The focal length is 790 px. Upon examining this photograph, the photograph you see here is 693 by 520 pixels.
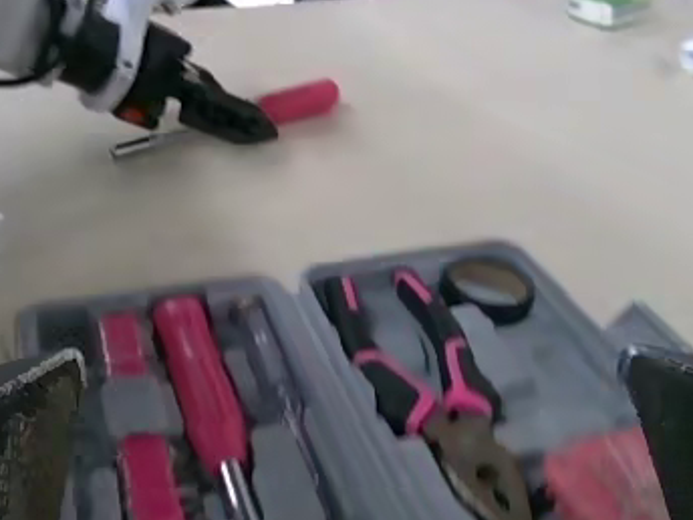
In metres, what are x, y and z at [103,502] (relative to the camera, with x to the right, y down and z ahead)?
(-0.085, 0.084, 0.261)

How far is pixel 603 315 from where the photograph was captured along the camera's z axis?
0.385 metres

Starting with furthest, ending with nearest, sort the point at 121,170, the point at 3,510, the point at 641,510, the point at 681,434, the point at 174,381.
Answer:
the point at 121,170 > the point at 174,381 > the point at 641,510 > the point at 681,434 > the point at 3,510

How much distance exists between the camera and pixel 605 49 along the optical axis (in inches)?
28.57

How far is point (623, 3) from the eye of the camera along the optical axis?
75.9 centimetres

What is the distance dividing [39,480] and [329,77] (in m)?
0.573

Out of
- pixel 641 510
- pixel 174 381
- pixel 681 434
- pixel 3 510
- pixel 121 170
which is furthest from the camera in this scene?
pixel 121 170

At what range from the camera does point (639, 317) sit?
0.340m

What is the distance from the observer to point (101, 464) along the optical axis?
0.902 feet

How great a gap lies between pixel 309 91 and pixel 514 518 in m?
0.368

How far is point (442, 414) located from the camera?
305mm

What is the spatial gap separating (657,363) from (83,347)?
280 mm

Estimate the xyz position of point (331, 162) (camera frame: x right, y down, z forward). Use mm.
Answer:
(-11, -61, 506)

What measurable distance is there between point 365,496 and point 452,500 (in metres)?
0.030

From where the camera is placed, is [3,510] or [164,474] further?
[164,474]

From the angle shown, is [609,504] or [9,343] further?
[9,343]

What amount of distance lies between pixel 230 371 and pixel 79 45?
23.3 cm

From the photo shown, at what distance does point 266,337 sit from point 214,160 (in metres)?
0.194

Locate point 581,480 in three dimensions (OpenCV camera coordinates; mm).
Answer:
(83, 78, 279)

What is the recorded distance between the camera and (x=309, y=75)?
2.067ft

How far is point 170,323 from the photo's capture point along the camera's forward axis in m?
0.337

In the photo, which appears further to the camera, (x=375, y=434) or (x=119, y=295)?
(x=119, y=295)

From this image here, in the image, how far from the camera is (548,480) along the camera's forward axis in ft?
0.924
